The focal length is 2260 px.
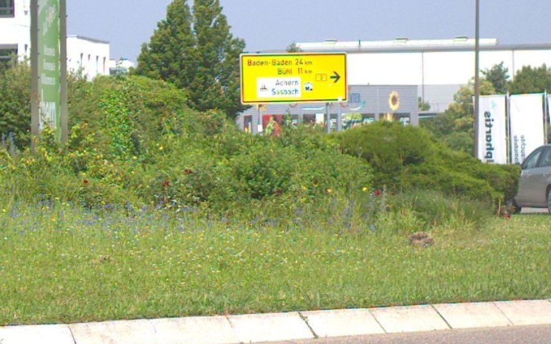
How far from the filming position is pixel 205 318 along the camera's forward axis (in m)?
13.6

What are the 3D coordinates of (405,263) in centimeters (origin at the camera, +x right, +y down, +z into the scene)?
(99, 70, 1731)

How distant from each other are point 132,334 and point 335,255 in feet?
16.6

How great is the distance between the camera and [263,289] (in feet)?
49.8

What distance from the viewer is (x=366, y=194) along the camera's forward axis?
2234 cm

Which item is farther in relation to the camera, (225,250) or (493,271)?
(225,250)

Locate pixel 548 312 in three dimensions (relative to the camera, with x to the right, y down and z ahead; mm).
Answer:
(1773, 911, 14760)

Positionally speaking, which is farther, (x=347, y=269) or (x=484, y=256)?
(x=484, y=256)

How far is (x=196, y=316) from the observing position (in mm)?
13612

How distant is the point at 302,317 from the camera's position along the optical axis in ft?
45.3

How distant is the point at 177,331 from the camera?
44.0 ft

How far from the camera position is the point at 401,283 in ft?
51.2

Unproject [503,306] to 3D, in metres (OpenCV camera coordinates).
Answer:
(1.48, 0.87, 14.71)

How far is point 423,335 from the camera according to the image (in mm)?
14101

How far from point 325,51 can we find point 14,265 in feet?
112

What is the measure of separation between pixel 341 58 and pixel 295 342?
37.0 meters

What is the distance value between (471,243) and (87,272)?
5083 millimetres

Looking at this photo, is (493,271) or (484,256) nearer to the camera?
(493,271)

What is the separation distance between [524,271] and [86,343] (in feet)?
15.9

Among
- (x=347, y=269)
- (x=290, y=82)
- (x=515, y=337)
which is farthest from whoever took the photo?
(x=290, y=82)

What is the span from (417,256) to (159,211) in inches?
101

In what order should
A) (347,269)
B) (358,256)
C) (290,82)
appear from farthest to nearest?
(290,82)
(358,256)
(347,269)

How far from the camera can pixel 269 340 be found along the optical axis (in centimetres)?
1354
